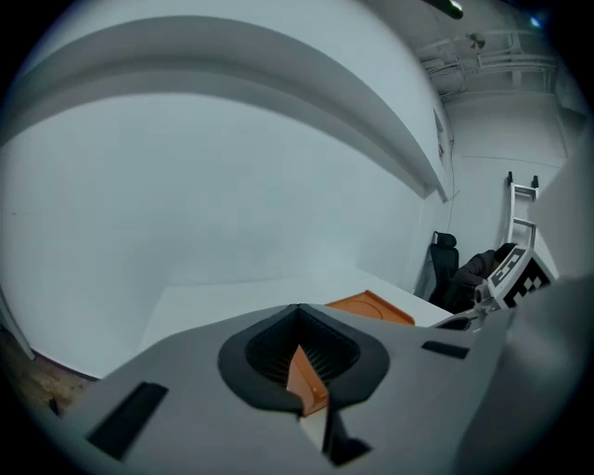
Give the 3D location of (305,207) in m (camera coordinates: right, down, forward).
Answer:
(0.029, -0.104, 0.487)

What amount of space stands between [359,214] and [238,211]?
531 millimetres

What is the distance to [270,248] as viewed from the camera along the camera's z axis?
17.95 inches

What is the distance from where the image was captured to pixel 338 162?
1.695 feet

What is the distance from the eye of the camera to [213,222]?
1.166 ft

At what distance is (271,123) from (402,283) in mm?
1647

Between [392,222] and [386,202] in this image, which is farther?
[392,222]

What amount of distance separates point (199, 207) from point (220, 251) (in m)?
0.14

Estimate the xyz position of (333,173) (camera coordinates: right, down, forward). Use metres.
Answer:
(0.142, -0.252, 0.514)

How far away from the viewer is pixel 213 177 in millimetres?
332

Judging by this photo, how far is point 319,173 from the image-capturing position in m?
0.48

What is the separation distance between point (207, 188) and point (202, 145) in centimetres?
12.3

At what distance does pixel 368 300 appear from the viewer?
289mm

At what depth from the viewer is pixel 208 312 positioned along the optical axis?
271 mm

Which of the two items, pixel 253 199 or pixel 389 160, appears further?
pixel 389 160

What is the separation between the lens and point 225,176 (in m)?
0.35

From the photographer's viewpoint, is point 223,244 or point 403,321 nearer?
point 403,321
